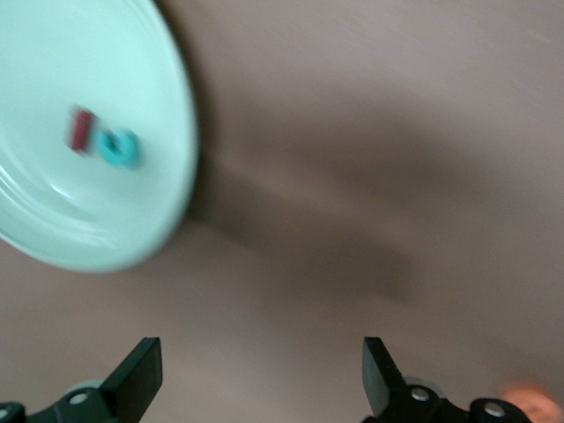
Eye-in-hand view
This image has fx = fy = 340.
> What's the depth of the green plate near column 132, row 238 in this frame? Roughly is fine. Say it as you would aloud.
Two hundred fourteen millimetres
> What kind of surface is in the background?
It is a smooth, plain brownish-grey surface with soft shadows on it.
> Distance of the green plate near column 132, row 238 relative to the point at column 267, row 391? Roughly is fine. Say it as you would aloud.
One hundred fifty-six millimetres
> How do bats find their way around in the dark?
Most bats use echolocation, making calls and listening for the echoes.
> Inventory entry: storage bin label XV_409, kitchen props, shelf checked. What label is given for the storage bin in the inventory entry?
XV_409
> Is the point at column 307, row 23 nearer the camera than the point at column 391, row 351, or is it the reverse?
The point at column 307, row 23
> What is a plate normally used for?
Holding or serving food
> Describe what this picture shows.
A mint plate holding a small dark red piece and a small teal ring-shaped piece sits on a brownish surface, with two black gripper fingers at the bottom edge and a blurry orange object in the lower right corner.
